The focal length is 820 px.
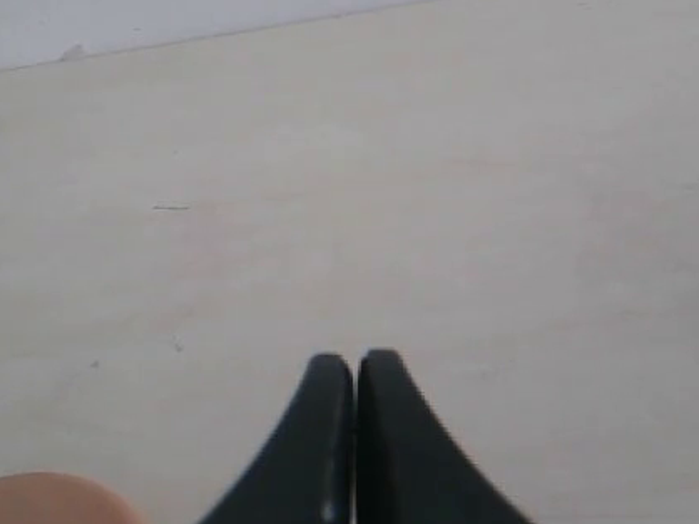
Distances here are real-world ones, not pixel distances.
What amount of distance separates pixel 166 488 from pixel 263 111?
292 mm

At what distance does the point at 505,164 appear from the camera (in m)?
0.460

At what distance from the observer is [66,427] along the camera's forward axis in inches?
14.23

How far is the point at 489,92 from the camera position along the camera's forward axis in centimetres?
52.5

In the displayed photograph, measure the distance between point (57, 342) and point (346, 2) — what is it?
377 millimetres

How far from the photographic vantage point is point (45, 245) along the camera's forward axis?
47.0cm

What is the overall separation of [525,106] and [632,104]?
0.205ft

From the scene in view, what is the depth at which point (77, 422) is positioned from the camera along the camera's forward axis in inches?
14.29

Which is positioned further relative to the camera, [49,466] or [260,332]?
[260,332]

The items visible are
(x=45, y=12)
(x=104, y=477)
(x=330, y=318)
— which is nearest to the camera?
(x=104, y=477)

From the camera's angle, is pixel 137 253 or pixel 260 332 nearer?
pixel 260 332

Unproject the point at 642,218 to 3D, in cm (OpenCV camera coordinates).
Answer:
(14.5, -2.2, 40.6)

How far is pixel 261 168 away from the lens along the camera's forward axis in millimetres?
497

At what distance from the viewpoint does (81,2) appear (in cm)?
64.9

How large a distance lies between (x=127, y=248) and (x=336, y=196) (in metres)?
0.118

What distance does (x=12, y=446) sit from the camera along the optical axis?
0.359 meters

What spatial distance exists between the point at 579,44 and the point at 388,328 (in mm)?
291

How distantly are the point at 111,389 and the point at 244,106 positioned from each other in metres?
0.252

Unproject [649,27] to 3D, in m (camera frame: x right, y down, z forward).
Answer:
(0.208, -0.162, 0.560)

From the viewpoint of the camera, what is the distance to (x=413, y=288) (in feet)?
1.291

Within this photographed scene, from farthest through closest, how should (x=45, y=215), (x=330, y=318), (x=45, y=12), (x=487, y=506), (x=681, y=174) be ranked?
(x=45, y=12), (x=45, y=215), (x=681, y=174), (x=330, y=318), (x=487, y=506)

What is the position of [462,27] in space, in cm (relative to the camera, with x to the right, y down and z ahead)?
(8.5, -17.6, 60.6)
